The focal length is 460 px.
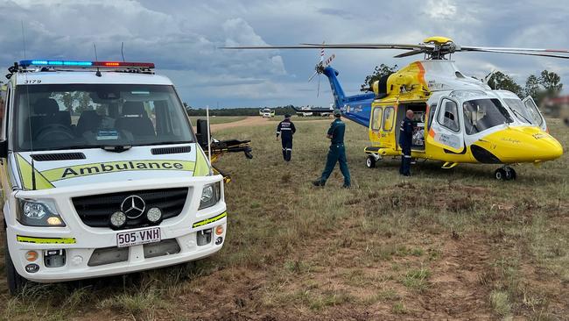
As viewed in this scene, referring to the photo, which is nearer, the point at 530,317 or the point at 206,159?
the point at 530,317

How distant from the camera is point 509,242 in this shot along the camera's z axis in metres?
5.89

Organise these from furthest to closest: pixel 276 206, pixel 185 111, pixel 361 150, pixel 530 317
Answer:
pixel 361 150, pixel 276 206, pixel 185 111, pixel 530 317

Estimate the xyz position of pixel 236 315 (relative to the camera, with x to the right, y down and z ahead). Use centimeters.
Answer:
(-42, 137, 408)

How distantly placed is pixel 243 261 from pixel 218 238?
27.9 inches

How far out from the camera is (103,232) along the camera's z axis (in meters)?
4.10

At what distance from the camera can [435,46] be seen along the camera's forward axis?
11.8 meters

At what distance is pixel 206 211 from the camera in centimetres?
467

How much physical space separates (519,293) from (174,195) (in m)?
3.35

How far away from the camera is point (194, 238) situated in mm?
4598

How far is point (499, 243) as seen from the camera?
19.4 ft

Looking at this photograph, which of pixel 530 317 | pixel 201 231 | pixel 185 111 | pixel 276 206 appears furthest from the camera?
pixel 276 206

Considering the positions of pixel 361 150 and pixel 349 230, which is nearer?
pixel 349 230

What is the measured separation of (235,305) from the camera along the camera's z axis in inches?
169

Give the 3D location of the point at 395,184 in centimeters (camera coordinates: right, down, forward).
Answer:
(249, 54, 1038)

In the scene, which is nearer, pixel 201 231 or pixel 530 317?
pixel 530 317

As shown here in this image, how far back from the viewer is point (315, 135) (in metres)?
28.8

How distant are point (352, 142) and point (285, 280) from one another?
18.3 m

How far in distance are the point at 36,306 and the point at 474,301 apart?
407 cm

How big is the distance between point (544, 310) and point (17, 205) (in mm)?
4645

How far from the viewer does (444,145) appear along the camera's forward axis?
36.3 feet

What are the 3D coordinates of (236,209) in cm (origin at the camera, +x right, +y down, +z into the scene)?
(-88, 90, 852)

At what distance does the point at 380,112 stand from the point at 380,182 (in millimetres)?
3516
